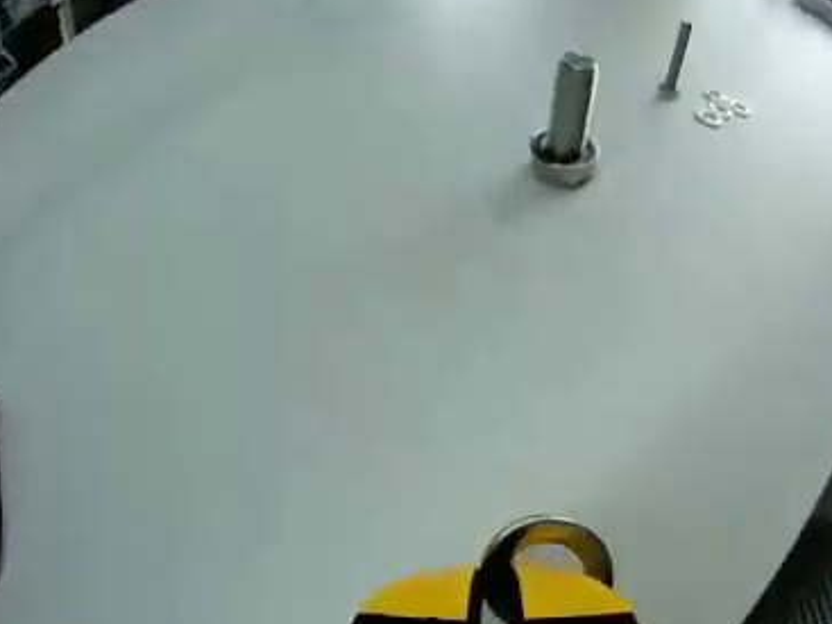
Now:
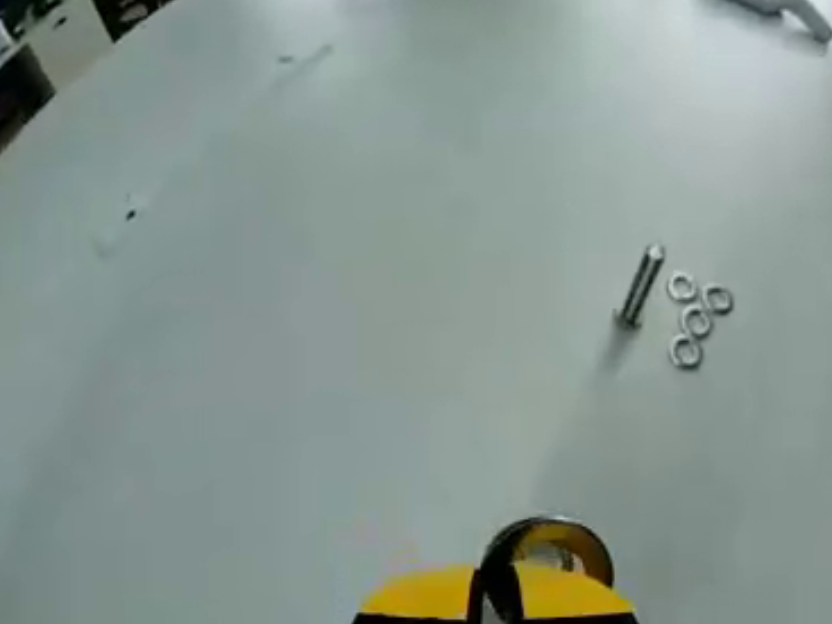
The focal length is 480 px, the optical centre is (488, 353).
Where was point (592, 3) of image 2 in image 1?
out of view
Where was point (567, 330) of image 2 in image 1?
[624, 86]
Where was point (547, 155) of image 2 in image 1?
[633, 26]
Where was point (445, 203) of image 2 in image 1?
[555, 25]
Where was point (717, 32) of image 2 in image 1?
[791, 23]
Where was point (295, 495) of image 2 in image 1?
[394, 111]
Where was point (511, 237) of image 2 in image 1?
[596, 46]
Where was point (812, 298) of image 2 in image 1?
[820, 143]
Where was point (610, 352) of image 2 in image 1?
[652, 102]
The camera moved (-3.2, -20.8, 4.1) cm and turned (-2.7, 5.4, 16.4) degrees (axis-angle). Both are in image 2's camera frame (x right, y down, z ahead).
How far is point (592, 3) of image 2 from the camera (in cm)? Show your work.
Same point in image 1: out of view, so can't triangulate
Estimated depth ≈ 43.3 cm
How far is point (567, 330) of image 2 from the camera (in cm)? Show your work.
Same point in image 1: (624, 86)
Lens distortion: too large to triangulate
Estimated depth ≈ 25.0 cm
